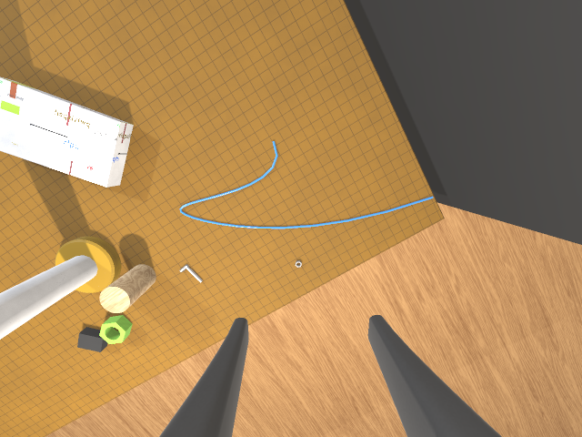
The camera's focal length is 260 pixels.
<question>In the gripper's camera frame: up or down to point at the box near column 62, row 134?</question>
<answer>up</answer>
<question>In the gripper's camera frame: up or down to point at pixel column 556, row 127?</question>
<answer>up</answer>
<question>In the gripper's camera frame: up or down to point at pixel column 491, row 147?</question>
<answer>up</answer>
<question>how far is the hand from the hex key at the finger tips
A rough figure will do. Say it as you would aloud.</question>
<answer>thirty-five centimetres</answer>
